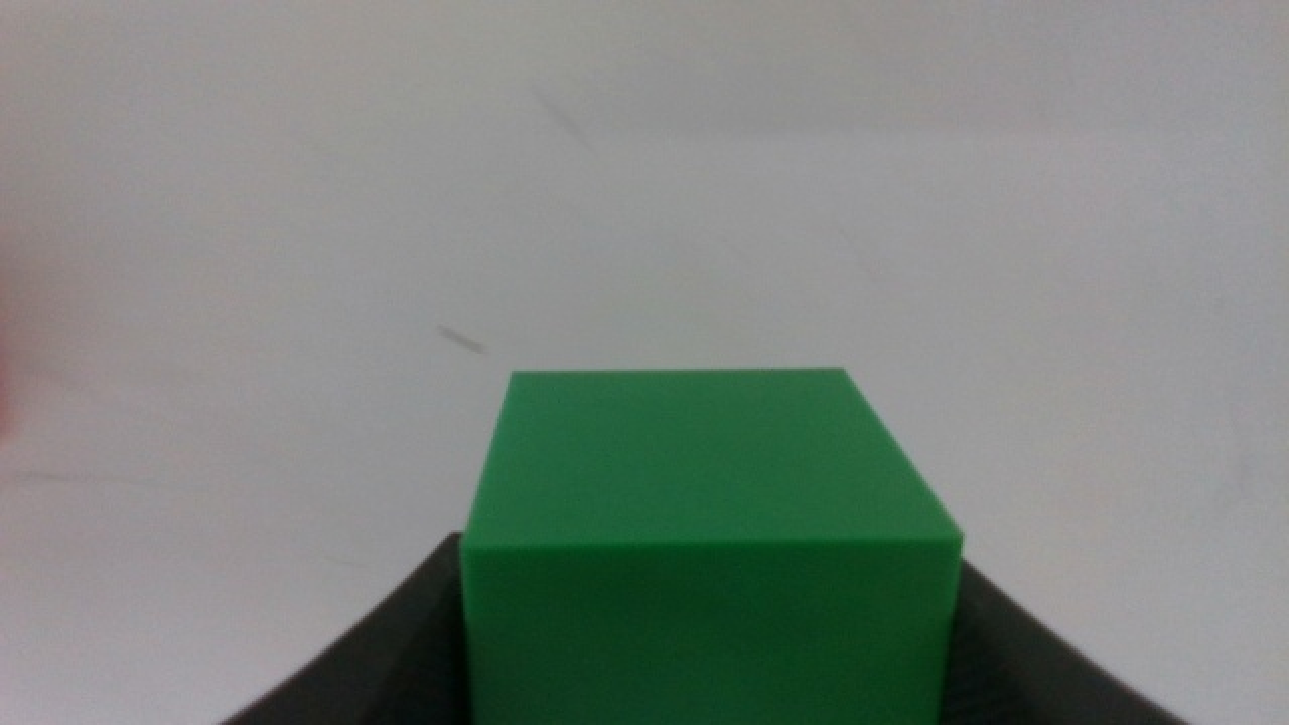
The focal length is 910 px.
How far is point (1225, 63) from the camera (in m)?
0.229
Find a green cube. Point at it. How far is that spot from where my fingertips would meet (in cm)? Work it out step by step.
Where the fingertips would meet: pixel (695, 605), depth: about 11.9 cm
Green cube: pixel (713, 536), depth: about 9.7 cm
Forward = object depth - fingertip depth = 9.7 - 11.9 = -2.2 cm
Right of the fingertips: about 0.1 cm
Down from the fingertips: about -1.3 cm
Total distance = sqrt(forward^2 + right^2 + down^2) = sqrt((-2.2)^2 + 0.1^2 + (-1.3)^2) = 2.6 cm
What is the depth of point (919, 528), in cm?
10.3
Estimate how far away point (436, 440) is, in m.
0.242
